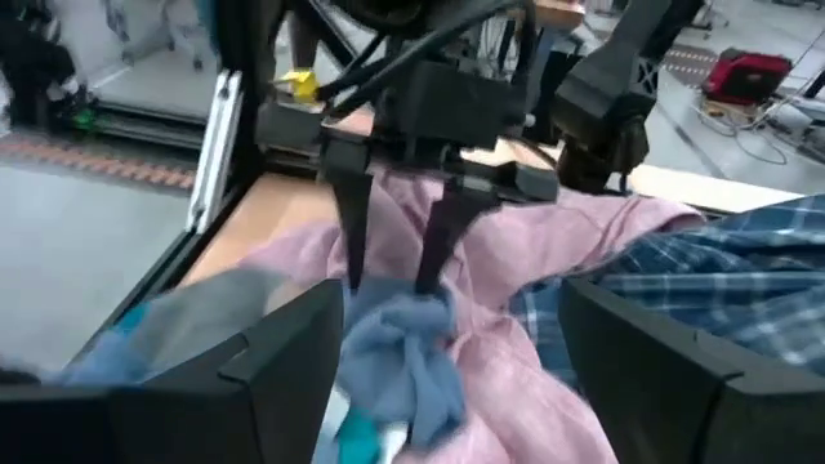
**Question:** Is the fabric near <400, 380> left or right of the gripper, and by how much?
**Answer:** 0.017 metres to the left

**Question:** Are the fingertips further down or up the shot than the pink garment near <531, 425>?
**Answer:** up

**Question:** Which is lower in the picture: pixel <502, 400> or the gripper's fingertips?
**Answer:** pixel <502, 400>

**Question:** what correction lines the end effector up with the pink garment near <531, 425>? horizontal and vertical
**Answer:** 0.052 metres to the right and 0.114 metres down

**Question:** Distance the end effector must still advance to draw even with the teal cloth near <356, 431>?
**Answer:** 0.062 metres

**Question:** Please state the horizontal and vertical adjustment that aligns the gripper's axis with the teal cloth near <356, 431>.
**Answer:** 0.038 metres to the left and 0.108 metres down

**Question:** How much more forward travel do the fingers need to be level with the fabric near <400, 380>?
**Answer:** 0.086 metres

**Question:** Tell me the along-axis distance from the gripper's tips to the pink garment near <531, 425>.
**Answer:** 0.071 metres

